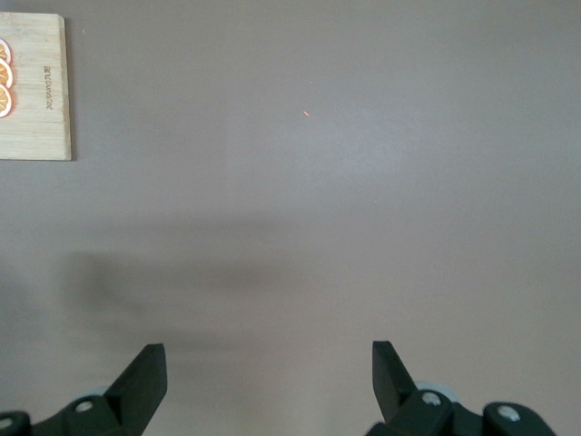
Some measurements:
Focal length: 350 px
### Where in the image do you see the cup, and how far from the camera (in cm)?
I'd need a view that shows the cup, and this one doesn't.

